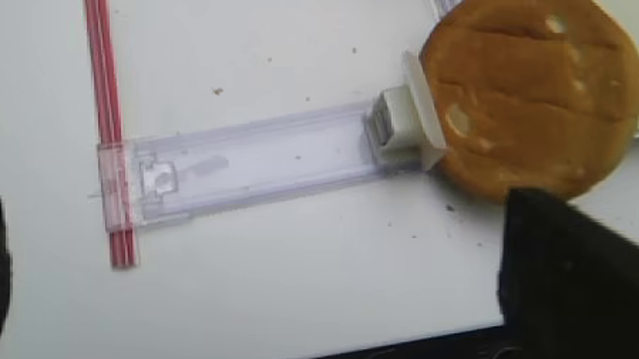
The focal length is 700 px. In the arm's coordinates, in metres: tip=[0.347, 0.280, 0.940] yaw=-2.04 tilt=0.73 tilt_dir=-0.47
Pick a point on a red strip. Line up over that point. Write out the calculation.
Red strip: pixel (124, 255)
Where the gripper would land: (250, 296)
Offset right in the image ≈ -0.054 m
Offset up in the image ≈ 0.018 m
Image right, in the arm's axes = (cos(yaw), sin(yaw)) = (cos(-2.04), sin(-2.04)) = (-0.452, -0.892)
Image up, in the arm's axes = (-sin(yaw), cos(yaw)) = (0.892, -0.452)
Move = offset right × image right + offset up × image up = -0.054 × (-0.452, -0.892) + 0.018 × (0.892, -0.452) = (0.040, 0.040) m
New position = tip + move = (0.347, 0.280) + (0.040, 0.040) = (0.387, 0.320) m
Length of the move = √(0.040² + 0.040²) = 0.057 m
Lined up before the move (within 0.02 m)? 0.057 ≥ 0.02, so no
